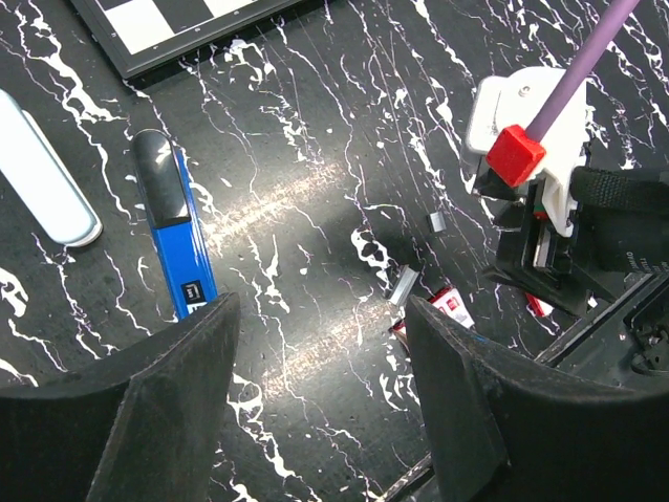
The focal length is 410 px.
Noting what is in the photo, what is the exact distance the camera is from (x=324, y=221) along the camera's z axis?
35.2cm

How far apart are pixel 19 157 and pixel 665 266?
36.5 centimetres

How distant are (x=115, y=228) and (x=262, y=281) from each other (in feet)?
0.382

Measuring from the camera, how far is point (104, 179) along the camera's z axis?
303 mm

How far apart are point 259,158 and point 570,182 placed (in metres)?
0.229

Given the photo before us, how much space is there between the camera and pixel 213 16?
0.320 metres

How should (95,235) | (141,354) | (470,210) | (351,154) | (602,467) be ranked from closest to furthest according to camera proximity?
(602,467), (141,354), (95,235), (351,154), (470,210)

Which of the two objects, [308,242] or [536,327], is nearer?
[308,242]

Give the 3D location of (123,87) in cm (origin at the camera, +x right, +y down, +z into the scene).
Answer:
(-16.4, -12.7, 31.4)

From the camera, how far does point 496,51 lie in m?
0.430

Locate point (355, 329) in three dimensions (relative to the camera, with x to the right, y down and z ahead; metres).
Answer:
(0.018, 0.067, 0.351)

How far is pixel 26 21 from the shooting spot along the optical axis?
0.298 m

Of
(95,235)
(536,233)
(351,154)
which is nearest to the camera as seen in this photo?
(536,233)

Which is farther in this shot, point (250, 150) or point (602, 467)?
point (250, 150)

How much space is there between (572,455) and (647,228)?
0.622 ft

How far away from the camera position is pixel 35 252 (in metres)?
0.284

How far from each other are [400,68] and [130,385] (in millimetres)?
391

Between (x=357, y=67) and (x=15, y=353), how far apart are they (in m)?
0.354

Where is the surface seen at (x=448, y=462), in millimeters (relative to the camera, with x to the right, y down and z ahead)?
(27, 51, 97)

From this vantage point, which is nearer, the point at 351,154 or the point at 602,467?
the point at 602,467

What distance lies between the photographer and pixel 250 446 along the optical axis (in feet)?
1.030

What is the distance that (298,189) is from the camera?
1.143 feet

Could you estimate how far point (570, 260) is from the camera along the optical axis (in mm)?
210
